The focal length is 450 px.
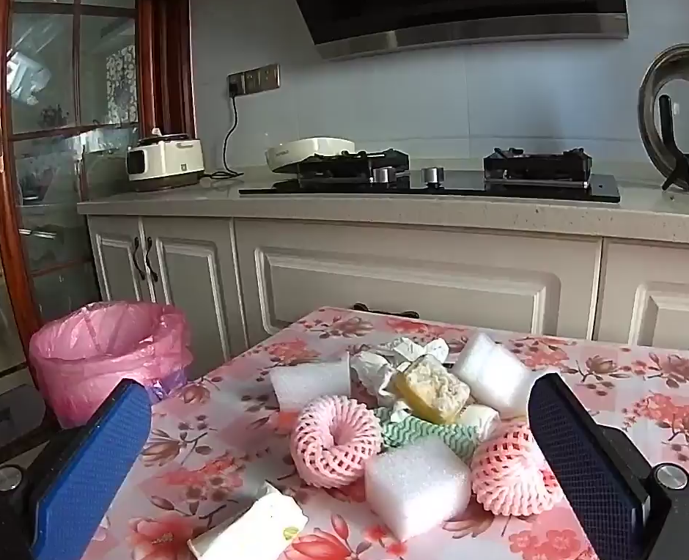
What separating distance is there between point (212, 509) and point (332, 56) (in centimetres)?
125.0

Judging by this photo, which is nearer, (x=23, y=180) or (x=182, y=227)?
(x=182, y=227)

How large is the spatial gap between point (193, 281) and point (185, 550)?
864mm

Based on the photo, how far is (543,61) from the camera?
3.308 feet

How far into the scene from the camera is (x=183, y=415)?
1.684ft

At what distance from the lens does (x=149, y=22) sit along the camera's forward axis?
1.544m

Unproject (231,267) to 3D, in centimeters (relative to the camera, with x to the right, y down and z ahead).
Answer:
(-25.8, -2.8, 101.4)

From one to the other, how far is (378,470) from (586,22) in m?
1.061

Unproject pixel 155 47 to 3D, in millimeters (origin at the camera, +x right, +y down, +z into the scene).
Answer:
(-801, -971, 1606)

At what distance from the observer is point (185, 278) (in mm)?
1128

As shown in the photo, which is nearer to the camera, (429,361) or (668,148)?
(429,361)

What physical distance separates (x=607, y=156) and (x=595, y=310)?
23.77 inches

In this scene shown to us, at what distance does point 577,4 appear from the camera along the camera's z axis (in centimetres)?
81.3

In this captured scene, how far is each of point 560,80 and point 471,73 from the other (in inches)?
9.91

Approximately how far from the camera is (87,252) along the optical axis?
156.8cm

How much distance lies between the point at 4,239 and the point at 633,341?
1726 mm

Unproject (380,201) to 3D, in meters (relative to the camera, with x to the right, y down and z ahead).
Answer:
(0.058, -0.127, 0.731)

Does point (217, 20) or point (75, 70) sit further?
point (217, 20)

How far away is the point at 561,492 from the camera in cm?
33.7

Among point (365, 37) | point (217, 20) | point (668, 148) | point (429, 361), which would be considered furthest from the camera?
point (217, 20)

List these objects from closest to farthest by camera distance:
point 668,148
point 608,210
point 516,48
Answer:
1. point 608,210
2. point 668,148
3. point 516,48

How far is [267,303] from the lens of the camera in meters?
0.984

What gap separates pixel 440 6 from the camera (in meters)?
0.986
